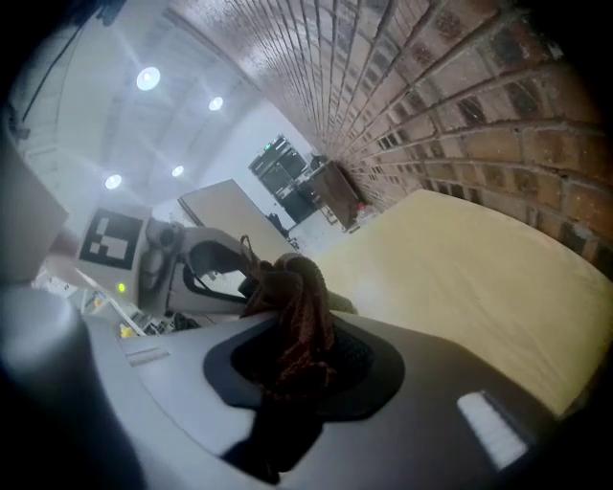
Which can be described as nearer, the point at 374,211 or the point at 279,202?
the point at 374,211

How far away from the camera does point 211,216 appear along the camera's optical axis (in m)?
1.43

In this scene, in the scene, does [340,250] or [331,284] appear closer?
[331,284]

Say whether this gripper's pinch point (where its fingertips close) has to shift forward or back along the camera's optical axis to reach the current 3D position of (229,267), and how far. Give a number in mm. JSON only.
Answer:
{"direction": "forward", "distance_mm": 72}

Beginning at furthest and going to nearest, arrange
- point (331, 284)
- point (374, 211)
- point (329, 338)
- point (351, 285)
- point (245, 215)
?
1. point (245, 215)
2. point (374, 211)
3. point (331, 284)
4. point (351, 285)
5. point (329, 338)

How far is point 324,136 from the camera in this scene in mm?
1459

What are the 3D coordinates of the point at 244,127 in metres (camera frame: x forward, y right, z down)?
(4.134, -2.200, -3.953)

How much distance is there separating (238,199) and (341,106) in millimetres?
1762

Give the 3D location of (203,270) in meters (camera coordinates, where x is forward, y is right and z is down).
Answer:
(0.154, -0.127, 0.038)

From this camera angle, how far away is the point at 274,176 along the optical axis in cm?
501.7

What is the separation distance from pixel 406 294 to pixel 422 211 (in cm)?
26.4

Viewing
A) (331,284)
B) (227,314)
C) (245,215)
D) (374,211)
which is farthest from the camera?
(245,215)

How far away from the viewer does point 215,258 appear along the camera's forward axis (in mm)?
165

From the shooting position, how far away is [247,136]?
4289 mm

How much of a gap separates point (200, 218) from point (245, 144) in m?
4.55

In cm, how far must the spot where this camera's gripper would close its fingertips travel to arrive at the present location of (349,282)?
27.5

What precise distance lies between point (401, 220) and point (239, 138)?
5898 millimetres

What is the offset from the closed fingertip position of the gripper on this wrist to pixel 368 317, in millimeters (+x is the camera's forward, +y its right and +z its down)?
(132, 121, 92)

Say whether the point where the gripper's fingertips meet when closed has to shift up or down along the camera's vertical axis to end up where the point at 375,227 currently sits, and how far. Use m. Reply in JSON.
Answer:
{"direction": "up", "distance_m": 0.094}

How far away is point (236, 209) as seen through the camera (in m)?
1.77

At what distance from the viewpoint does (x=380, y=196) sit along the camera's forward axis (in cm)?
109.4

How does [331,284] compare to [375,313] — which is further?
[331,284]

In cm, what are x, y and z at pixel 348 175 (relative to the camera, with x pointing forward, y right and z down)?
(190.3, 57.9, -90.1)

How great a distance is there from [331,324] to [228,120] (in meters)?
6.36

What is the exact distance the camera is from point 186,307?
110 mm

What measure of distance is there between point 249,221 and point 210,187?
681 mm

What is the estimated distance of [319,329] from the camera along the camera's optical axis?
7.4cm
